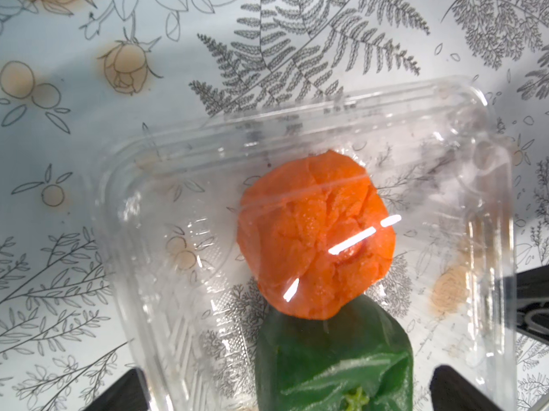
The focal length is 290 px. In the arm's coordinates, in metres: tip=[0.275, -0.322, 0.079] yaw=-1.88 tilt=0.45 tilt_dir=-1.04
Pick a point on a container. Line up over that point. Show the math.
Container: at (170, 184)
Going straight down, the gripper lands at: (250, 302)
Error right in the picture ~ -0.035 m
Error up in the picture ~ 0.058 m
Picture right, in the arm's axes = (cos(yaw), sin(yaw)) = (cos(-1.88), sin(-1.88)) = (-0.304, -0.953)
Picture up, in the arm's axes = (-sin(yaw), cos(yaw)) = (0.953, -0.304)
Move = error right * picture right + error up * picture up = -0.035 * (-0.304, -0.953) + 0.058 * (0.953, -0.304) = (0.066, 0.016) m
New position = tip + move = (0.275, -0.322) + (0.066, 0.016) = (0.341, -0.306) m
Distance to move = sqrt(0.066**2 + 0.016**2) = 0.068 m
Lined up before the move (within 0.02 m)? 0.068 >= 0.02, so no
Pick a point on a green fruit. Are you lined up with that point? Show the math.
Green fruit: at (334, 368)
Going straight down, the gripper lands at: (250, 302)
Error right in the picture ~ 0.024 m
Error up in the picture ~ -0.008 m
Picture right, in the arm's axes = (cos(yaw), sin(yaw)) = (cos(-1.88), sin(-1.88)) = (-0.304, -0.953)
Picture up, in the arm's axes = (-sin(yaw), cos(yaw)) = (0.953, -0.304)
Move = error right * picture right + error up * picture up = 0.024 * (-0.304, -0.953) + (-0.008) * (0.953, -0.304) = (-0.015, -0.020) m
New position = tip + move = (0.275, -0.322) + (-0.015, -0.020) = (0.260, -0.342) m
Distance to move = sqrt((-0.015)**2 + (-0.020)**2) = 0.025 m
Lined up (within 0.02 m)? 0.025 >= 0.02, so no
